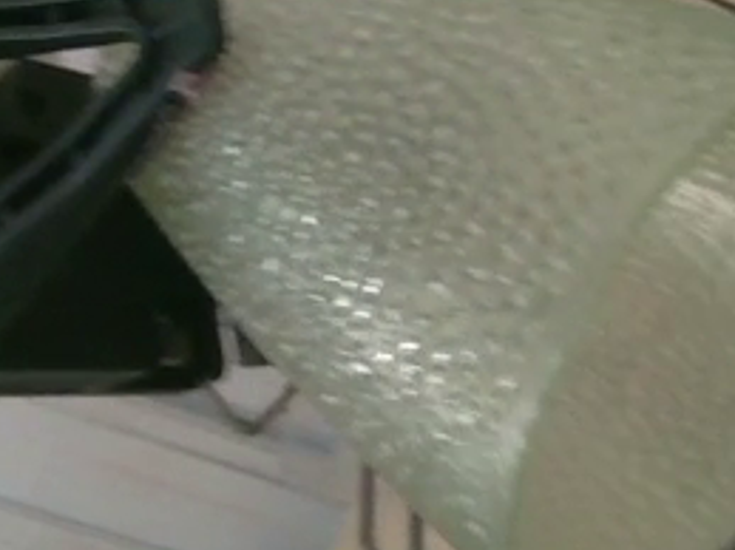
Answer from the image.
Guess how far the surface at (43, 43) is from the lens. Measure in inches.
About 7.0 in
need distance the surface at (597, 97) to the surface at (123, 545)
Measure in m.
About 0.747 m
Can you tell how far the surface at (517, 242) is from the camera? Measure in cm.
About 12.7 cm
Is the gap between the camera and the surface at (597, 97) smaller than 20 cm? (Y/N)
Y
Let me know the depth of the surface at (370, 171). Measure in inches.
About 5.6 in
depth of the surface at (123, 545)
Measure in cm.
About 81.6 cm
